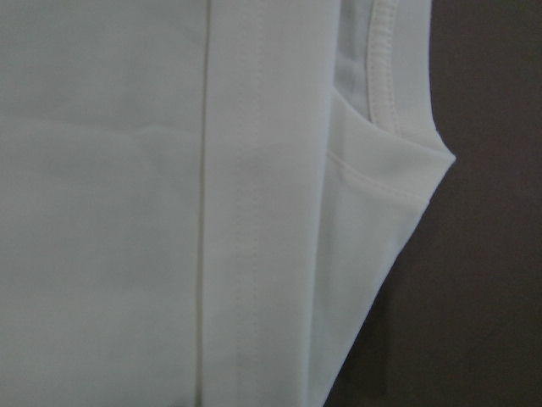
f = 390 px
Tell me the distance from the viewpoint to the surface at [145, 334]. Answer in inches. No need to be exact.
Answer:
6 in
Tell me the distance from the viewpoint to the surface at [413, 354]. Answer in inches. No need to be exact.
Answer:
6 in
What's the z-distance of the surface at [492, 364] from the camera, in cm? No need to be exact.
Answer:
17 cm
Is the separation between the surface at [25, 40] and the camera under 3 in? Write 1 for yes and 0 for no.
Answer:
0
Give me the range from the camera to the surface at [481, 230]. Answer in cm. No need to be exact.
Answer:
17 cm
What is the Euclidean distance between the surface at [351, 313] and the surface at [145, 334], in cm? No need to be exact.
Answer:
8 cm
